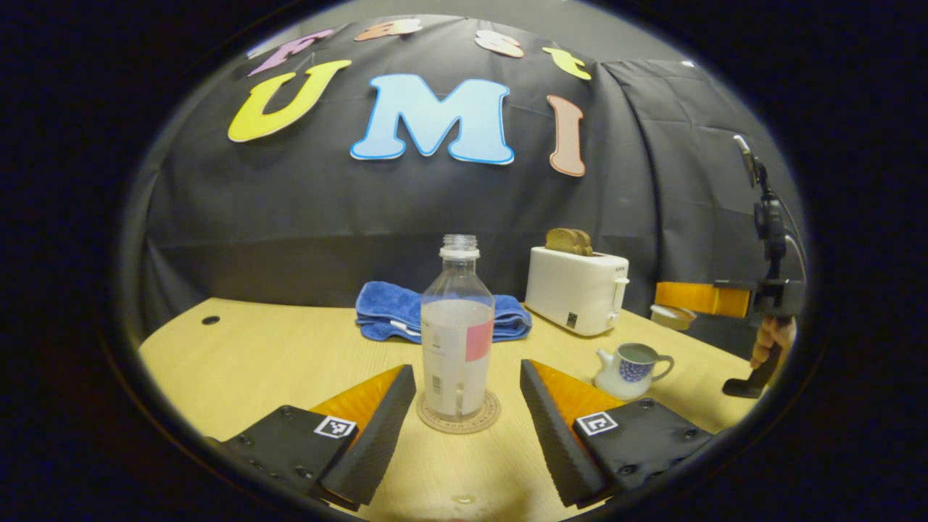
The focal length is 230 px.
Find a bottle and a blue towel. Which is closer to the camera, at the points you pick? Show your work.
Bottle: pixel (459, 303), depth: about 16.4 cm
Blue towel: pixel (388, 303), depth: about 42.7 cm
Depths: 16.4 < 42.7
Closer to the camera: bottle
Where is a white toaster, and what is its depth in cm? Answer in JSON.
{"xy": [575, 292], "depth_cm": 39.4}
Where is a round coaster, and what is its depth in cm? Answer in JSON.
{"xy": [478, 421], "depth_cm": 18.4}
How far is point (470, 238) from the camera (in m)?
0.179
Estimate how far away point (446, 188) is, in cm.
47.5
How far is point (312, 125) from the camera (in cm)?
36.0
